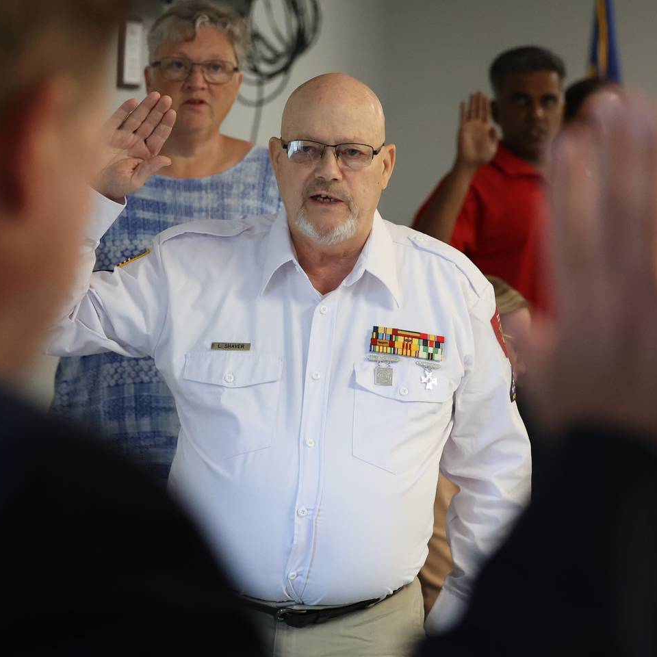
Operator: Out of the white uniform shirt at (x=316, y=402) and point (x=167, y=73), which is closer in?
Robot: Looking at the white uniform shirt at (x=316, y=402) and point (x=167, y=73), what sits nearer the lens is the white uniform shirt at (x=316, y=402).
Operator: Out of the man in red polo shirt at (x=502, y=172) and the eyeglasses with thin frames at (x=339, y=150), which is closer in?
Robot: Looking at the man in red polo shirt at (x=502, y=172) and the eyeglasses with thin frames at (x=339, y=150), what sits nearer the lens is the eyeglasses with thin frames.
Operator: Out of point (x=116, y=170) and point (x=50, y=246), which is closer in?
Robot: Looking at point (x=116, y=170) and point (x=50, y=246), what sits nearer the lens is point (x=50, y=246).
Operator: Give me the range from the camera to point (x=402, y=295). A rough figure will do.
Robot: The estimated depth of point (x=402, y=295) from the camera is 8 feet.
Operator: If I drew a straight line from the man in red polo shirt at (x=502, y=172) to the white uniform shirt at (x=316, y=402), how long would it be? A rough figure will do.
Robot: The 3D distance between the man in red polo shirt at (x=502, y=172) and the white uniform shirt at (x=316, y=402) comes to 4 feet.
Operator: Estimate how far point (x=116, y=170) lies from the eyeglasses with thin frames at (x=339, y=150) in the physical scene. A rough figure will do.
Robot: A string stretched from the eyeglasses with thin frames at (x=339, y=150) to point (x=116, y=170) would measure 1 foot.
